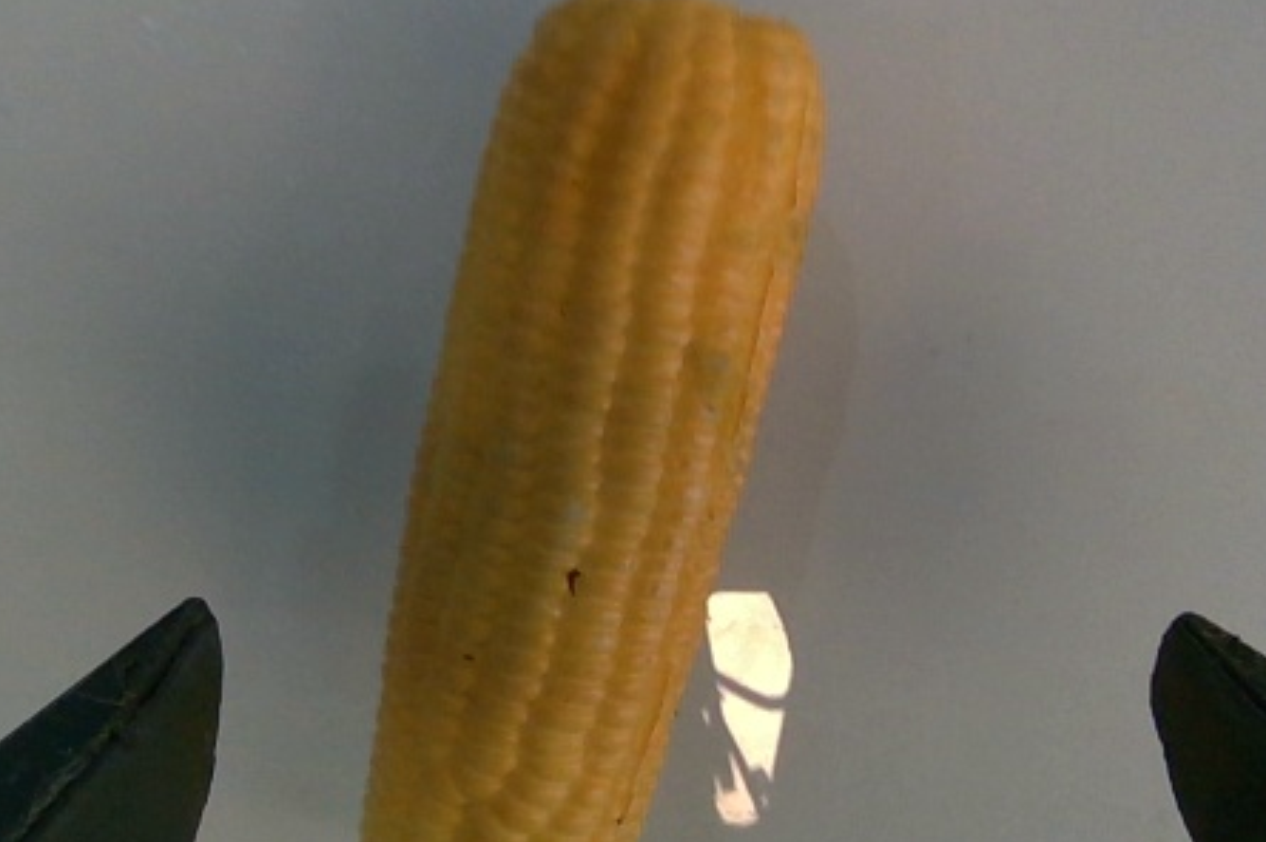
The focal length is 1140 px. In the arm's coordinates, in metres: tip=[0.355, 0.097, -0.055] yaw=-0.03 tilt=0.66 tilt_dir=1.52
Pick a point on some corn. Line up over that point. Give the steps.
Corn: pixel (652, 160)
Going straight down, the gripper lands at: (640, 616)
Offset right in the picture ≈ 0.000 m
Offset up in the picture ≈ 0.059 m
Picture right, in the arm's axes = (cos(yaw), sin(yaw)) = (cos(-0.03), sin(-0.03)) = (1.000, -0.030)
Picture up, in the arm's axes = (-sin(yaw), cos(yaw)) = (0.030, 1.000)
Move = offset right × picture right + offset up × picture up = 0.000 × (1.000, -0.030) + 0.059 × (0.030, 1.000) = (0.002, 0.059) m
Target = tip + move = (0.355, 0.097) + (0.002, 0.059) = (0.357, 0.156) m
Length of the move = √(0.002² + 0.059²) = 0.059 m
Lined up before moving (within 0.02 m)? 0.059 ≥ 0.02, so no
